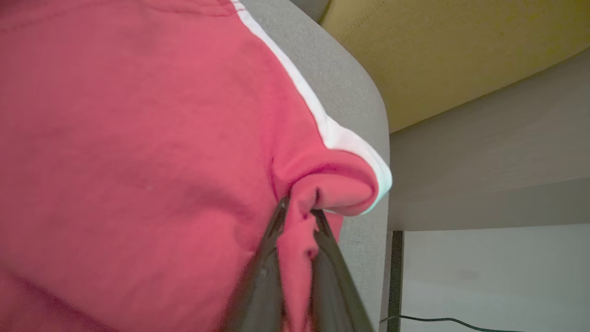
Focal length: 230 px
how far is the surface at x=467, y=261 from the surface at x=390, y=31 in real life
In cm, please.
57.1

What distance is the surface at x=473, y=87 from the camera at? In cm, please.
40.2

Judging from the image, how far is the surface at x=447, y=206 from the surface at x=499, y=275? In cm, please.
21.3

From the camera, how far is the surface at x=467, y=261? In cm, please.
56.8

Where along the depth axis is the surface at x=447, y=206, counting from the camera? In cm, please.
48.8

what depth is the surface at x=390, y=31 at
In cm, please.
34.3

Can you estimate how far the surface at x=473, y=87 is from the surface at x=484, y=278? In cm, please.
44.0

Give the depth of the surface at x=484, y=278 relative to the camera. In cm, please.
52.5

